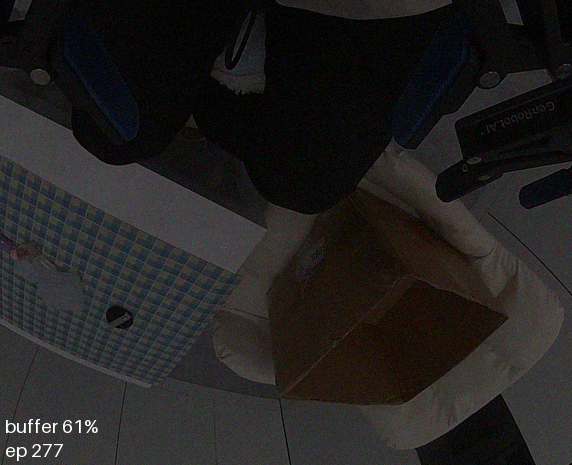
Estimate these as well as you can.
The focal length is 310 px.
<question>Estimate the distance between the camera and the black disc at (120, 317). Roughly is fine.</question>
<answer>The black disc at (120, 317) sits about 0.48 metres away.</answer>
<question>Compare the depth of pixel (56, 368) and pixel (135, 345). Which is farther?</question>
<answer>Pixel (56, 368), I'd say.</answer>
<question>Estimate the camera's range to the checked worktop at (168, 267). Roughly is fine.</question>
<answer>Somewhere near 0.46 metres.</answer>
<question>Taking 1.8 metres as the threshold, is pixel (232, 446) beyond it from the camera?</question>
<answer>No.</answer>
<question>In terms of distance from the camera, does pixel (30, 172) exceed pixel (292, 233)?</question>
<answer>No.</answer>
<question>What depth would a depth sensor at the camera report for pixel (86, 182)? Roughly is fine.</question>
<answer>Roughly 0.36 metres.</answer>
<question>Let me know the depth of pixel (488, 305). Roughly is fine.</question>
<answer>0.36 metres, roughly.</answer>
